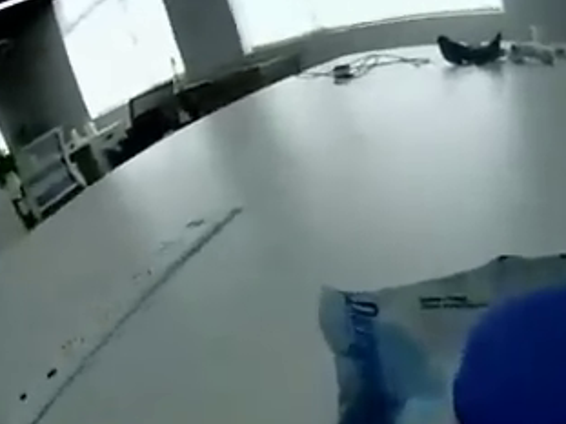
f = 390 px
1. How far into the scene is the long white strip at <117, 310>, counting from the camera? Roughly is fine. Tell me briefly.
From where the picture was taken, the long white strip at <117, 310> is about 29cm away.
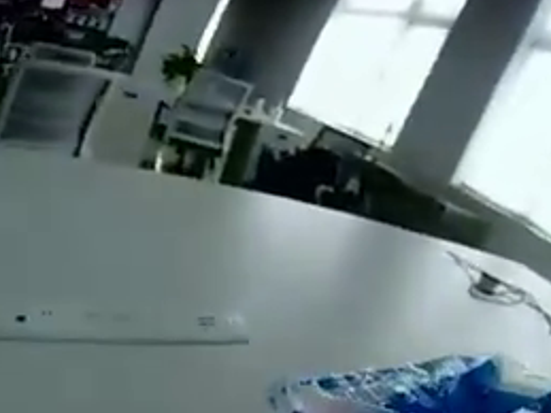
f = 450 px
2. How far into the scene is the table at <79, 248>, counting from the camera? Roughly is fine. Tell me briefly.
From where the picture was taken, the table at <79, 248> is about 52cm away.
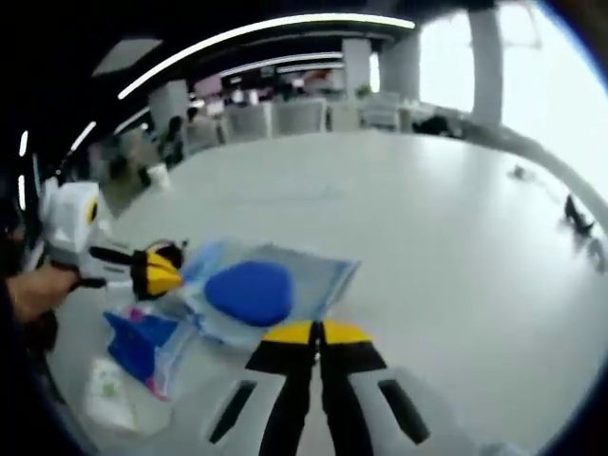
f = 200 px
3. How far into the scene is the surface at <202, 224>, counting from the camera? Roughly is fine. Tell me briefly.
From where the picture was taken, the surface at <202, 224> is about 35cm away.
